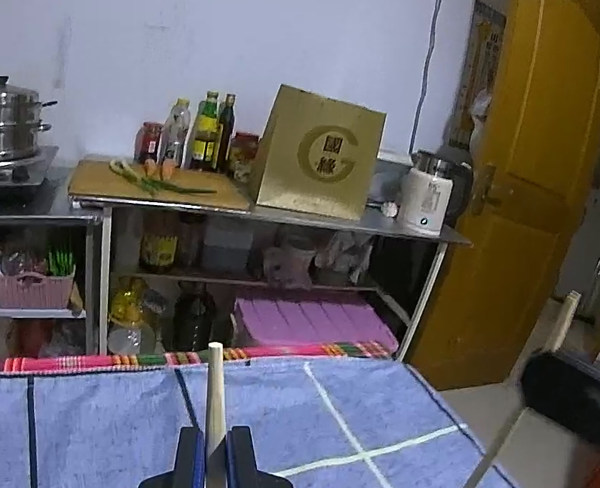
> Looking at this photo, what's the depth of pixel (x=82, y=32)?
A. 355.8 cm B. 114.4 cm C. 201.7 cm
B
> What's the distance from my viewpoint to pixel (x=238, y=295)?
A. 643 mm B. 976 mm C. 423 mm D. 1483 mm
D
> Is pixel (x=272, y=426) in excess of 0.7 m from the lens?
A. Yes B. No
B
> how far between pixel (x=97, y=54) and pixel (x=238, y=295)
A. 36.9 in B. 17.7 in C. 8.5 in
A
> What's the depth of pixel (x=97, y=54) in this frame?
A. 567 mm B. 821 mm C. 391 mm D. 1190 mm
D
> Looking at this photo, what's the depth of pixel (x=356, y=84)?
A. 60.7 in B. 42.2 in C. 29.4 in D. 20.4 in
A
